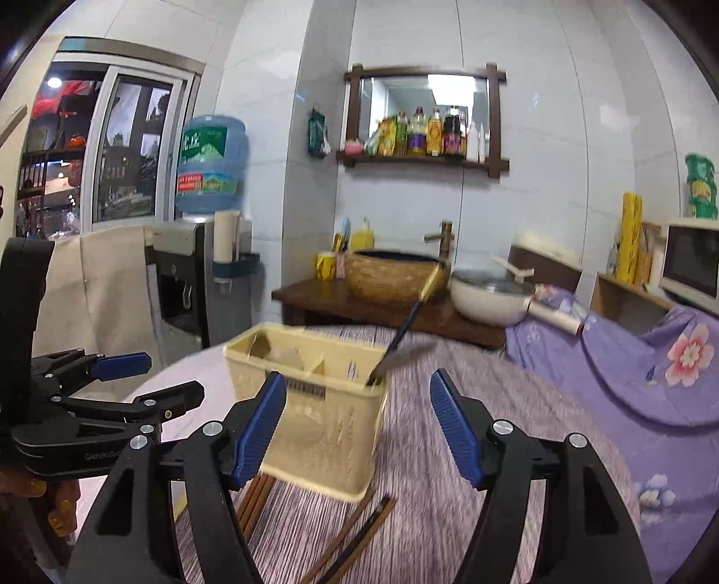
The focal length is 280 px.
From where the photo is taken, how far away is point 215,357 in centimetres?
47.6

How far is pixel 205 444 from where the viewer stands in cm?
6.5

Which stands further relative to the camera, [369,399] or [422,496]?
[422,496]

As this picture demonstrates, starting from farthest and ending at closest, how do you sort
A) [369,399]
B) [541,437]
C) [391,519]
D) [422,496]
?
[541,437] → [422,496] → [391,519] → [369,399]

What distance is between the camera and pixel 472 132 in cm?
89.1

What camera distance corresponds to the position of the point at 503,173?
37.81 inches

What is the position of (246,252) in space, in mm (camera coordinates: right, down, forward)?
(-445, -197, 1010)

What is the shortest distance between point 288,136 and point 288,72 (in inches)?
12.27

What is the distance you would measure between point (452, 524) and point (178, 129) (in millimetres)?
1460

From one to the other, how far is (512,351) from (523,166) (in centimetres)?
80.0

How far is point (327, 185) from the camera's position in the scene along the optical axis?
3.833 ft

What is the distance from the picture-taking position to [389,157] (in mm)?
1040

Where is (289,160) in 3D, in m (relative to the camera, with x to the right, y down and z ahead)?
(-0.257, -0.521, 0.895)

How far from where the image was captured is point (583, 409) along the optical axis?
1.143 ft

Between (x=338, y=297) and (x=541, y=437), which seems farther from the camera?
(x=338, y=297)

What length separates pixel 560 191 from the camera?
87.8cm

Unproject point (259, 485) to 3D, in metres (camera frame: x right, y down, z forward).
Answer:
(-0.105, 0.192, 0.230)

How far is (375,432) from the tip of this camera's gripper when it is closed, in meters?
0.10

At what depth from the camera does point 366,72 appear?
994mm

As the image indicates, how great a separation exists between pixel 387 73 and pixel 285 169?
720 mm

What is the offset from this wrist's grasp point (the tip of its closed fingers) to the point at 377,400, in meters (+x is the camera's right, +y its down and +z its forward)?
(0.011, 0.032, 0.055)

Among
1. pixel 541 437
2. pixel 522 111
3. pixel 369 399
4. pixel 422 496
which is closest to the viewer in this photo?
pixel 369 399

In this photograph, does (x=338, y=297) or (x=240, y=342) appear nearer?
(x=240, y=342)

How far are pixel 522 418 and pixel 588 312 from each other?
509mm

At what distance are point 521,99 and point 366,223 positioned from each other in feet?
3.19

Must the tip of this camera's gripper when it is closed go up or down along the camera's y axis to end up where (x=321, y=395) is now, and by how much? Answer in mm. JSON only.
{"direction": "down", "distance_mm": 32}

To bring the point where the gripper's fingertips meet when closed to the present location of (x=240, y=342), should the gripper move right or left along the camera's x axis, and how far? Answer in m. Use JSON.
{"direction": "left", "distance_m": 0.111}
